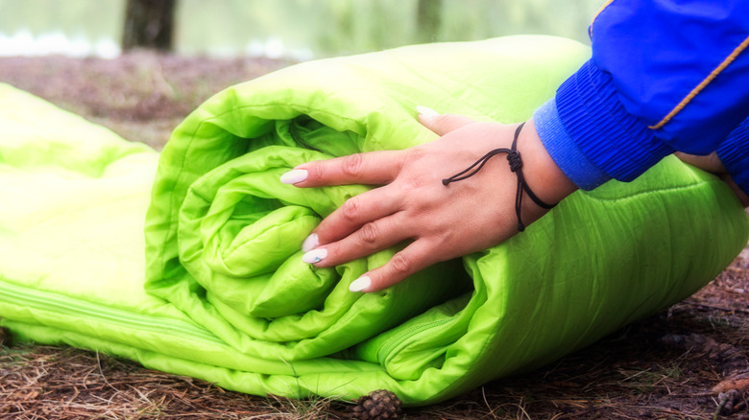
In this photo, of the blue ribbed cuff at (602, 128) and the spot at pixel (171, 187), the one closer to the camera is the blue ribbed cuff at (602, 128).
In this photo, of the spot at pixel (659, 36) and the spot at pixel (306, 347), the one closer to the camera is the spot at pixel (659, 36).
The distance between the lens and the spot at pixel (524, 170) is 32.1 inches.
